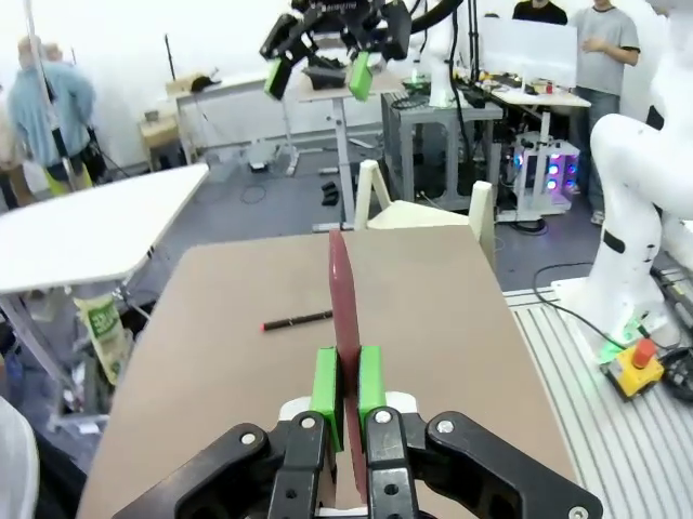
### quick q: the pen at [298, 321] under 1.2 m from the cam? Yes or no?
yes

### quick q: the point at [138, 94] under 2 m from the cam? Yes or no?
no

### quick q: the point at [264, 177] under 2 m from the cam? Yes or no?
no

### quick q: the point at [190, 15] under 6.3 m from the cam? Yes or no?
yes

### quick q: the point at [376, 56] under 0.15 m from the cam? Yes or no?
no

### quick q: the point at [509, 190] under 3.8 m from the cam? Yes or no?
yes

